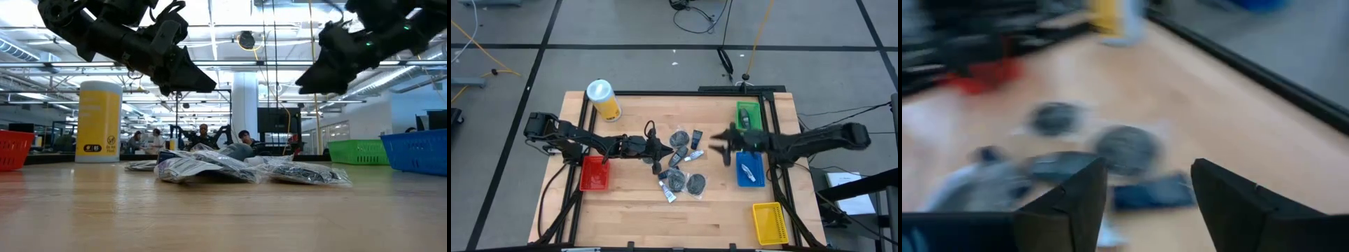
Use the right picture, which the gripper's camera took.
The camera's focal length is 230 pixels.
As for pixel (x=1241, y=39) and pixel (x=990, y=192), the farther away is pixel (x=1241, y=39).
Along the camera's viewing axis, pixel (x=1003, y=208) is 28.1 cm out.
In the comparison between pixel (x=1308, y=124) and pixel (x=1311, y=191), the closer to the camera is pixel (x=1311, y=191).
The depth at the round packet at (x=1126, y=148) is 30.3 cm.
The estimated depth of pixel (x=1212, y=154) from the camera is 29.9 cm.
